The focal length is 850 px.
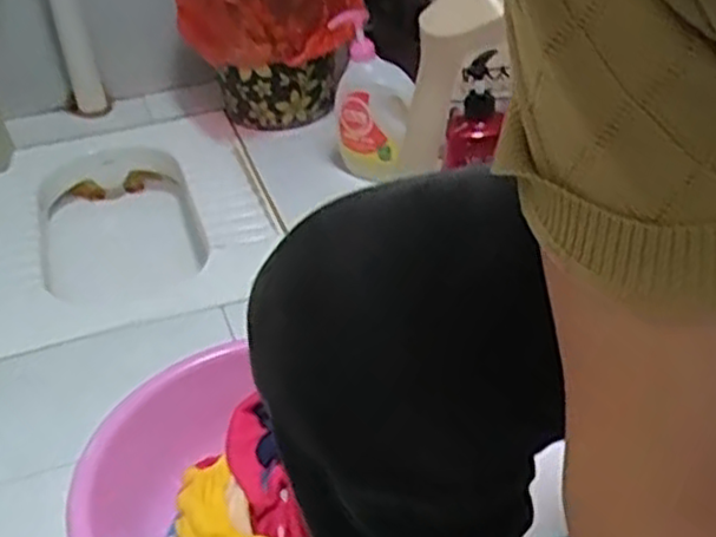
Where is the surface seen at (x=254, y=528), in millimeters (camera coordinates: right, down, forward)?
(-86, 216, 701)

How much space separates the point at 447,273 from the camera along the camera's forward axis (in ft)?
1.21

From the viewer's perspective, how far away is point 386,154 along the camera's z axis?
4.044 feet

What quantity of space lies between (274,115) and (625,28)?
1.24m

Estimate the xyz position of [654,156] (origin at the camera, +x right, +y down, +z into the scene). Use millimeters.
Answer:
(75, -28, 215)

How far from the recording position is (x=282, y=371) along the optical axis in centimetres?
34.1

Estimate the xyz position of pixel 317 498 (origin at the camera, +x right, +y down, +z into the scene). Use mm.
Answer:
(-18, 102, 374)

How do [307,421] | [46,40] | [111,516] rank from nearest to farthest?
[307,421] → [111,516] → [46,40]

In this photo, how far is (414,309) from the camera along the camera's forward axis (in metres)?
0.36

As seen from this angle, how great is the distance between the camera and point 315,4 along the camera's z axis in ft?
4.17

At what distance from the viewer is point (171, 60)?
5.147 ft

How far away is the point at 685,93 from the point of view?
206 mm

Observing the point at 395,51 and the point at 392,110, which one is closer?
the point at 392,110

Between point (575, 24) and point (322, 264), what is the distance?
0.539 ft

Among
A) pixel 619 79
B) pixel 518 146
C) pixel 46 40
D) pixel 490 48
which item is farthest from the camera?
pixel 46 40

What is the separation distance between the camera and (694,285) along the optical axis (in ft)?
0.74

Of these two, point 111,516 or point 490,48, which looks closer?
point 111,516

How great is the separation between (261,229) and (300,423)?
3.159 feet

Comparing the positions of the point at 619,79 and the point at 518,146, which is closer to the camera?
the point at 619,79

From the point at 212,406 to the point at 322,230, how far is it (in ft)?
1.58

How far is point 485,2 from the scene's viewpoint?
3.298 feet

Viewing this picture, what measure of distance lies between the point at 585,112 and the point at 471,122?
0.74 metres

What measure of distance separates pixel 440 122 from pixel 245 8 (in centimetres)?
39.7
